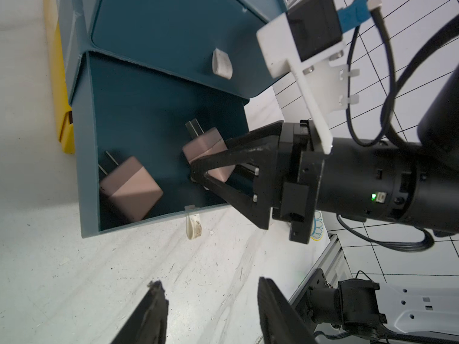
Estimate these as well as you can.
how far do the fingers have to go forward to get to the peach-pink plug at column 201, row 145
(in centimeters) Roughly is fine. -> Approximately 12 centimeters.
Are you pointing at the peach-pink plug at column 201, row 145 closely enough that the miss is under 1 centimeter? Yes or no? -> No.
